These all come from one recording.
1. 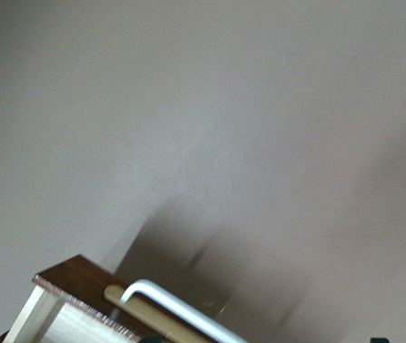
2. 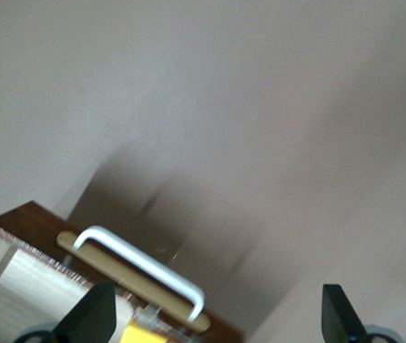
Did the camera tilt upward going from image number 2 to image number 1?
yes

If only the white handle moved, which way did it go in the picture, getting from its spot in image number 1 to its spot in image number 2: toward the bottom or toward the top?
toward the top

